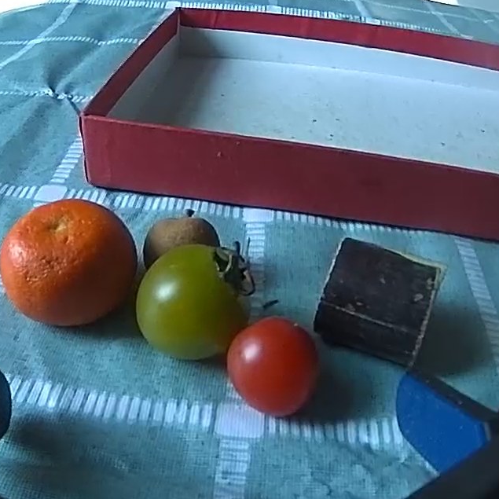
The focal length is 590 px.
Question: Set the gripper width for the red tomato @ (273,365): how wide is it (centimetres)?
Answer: 2.7 cm.

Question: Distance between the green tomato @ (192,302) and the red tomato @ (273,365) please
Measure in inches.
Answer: 1.1 in.

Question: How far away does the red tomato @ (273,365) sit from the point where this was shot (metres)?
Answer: 0.151 m.

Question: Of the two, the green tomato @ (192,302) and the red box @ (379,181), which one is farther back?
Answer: The red box.

